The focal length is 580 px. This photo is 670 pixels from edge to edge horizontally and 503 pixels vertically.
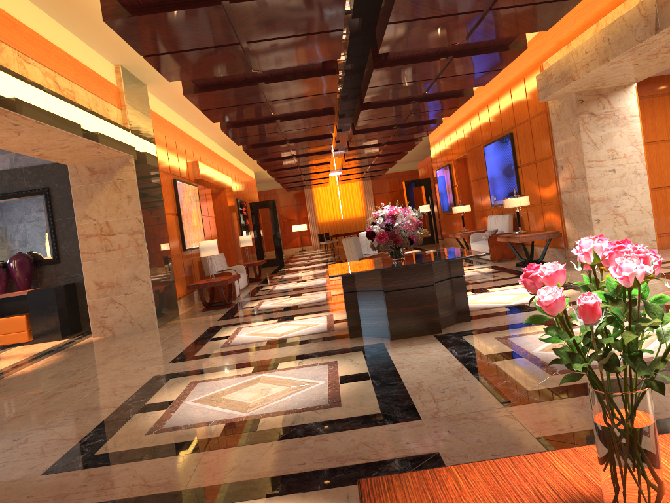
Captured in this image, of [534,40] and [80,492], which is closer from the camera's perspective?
[80,492]

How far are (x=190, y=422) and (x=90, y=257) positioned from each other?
584cm

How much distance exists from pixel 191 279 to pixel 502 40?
7522mm

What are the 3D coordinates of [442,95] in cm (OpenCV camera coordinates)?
(203, -249, 1093)

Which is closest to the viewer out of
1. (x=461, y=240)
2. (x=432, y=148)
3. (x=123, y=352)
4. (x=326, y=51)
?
(x=326, y=51)

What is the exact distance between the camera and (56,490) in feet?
10.4

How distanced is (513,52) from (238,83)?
3864 millimetres

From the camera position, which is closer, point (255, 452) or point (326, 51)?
point (255, 452)

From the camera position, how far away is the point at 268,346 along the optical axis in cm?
644

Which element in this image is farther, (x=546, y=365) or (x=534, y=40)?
(x=534, y=40)

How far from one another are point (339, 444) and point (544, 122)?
832 centimetres

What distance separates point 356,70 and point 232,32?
19.1ft

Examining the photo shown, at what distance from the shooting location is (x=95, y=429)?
422 centimetres

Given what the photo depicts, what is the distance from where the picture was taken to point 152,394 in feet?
16.4

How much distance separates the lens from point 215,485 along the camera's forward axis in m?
2.95

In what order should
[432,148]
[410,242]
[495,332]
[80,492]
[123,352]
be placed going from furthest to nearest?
1. [432,148]
2. [123,352]
3. [410,242]
4. [495,332]
5. [80,492]

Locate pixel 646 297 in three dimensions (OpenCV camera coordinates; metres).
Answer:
(0.67, 0.15, 1.25)

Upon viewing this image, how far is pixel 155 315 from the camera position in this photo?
9109 mm

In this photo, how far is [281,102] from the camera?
9.25 m

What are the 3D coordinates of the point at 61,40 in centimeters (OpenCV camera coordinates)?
(-340, -234, 721)

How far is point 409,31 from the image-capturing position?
658 centimetres

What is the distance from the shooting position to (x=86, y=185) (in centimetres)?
908

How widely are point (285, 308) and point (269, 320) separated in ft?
3.66
